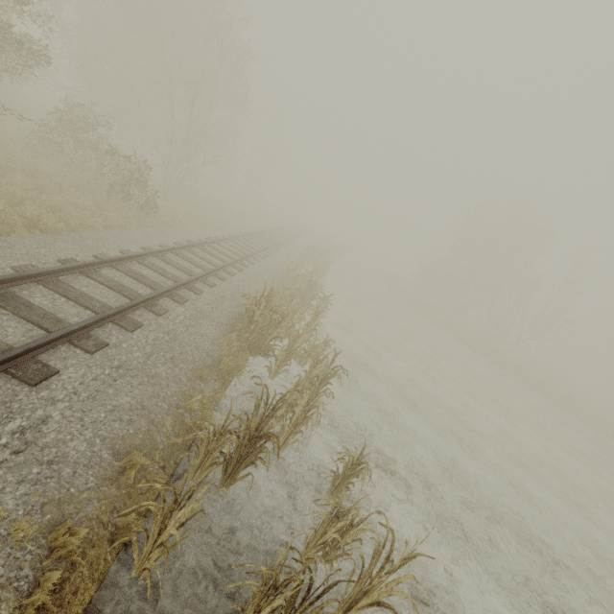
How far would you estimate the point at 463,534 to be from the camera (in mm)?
7066

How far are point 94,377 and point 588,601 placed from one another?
467 inches

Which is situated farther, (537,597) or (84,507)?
(537,597)

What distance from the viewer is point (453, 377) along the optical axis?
19016 millimetres

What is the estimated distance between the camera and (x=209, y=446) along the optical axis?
4.55 metres

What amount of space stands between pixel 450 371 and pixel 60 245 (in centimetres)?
2051

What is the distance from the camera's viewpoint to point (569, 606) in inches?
268

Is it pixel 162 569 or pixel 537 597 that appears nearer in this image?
pixel 162 569

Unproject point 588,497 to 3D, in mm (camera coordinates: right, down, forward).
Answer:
(11995, 8113, 13078)

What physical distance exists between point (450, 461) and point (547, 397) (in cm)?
2624

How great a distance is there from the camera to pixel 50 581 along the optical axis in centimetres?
278

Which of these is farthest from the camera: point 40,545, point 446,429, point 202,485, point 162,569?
point 446,429

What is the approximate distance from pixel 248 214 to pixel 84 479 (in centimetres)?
3051

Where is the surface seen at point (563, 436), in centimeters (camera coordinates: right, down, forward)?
(1672, 841, 2000)

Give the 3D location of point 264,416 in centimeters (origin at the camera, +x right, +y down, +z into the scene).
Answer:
(-63, 163, 454)

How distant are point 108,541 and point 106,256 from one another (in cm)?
660

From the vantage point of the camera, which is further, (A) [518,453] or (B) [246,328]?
(A) [518,453]

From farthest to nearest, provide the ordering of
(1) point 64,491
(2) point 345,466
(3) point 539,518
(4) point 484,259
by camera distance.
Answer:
(4) point 484,259, (3) point 539,518, (2) point 345,466, (1) point 64,491

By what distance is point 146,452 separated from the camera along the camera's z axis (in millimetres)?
4363

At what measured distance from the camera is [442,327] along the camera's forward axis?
34.0 metres
